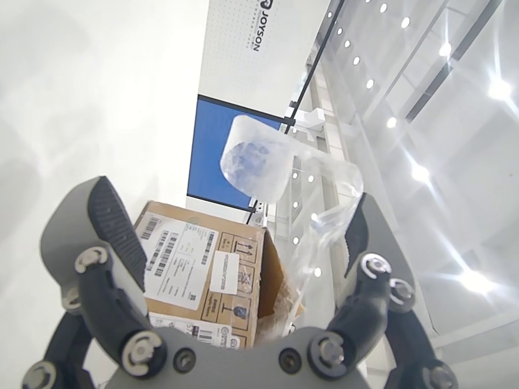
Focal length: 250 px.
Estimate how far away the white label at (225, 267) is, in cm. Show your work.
True span: about 4.6 cm
Edges: (222, 292), (228, 252)
Apparent span = sqrt((228 - 222)^2 + (292 - 252)^2) = 40 px
Distance = focal length * true span / apparent span = 250 * 4.6 / 40 = 28.8 cm
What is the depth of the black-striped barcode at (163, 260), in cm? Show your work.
True span: about 5.3 cm
Edges: (157, 276), (175, 233)
Apparent span = sqrt((175 - 157)^2 + (276 - 233)^2) = 47 px
Distance = focal length * true span / apparent span = 250 * 5.3 / 47 = 28.2 cm
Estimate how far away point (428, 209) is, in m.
4.57
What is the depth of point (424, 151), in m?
4.77
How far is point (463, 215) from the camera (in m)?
3.97
